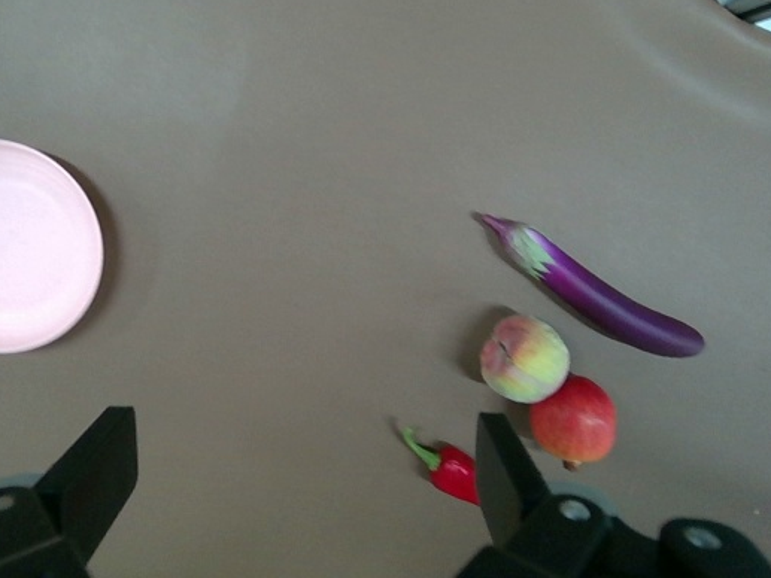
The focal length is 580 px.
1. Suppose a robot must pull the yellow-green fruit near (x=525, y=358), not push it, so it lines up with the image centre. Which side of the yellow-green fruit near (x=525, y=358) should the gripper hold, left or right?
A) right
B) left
B)
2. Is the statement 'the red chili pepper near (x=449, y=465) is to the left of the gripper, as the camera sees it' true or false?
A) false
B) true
A)
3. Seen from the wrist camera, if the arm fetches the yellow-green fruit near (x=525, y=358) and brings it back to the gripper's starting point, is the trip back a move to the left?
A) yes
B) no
A)
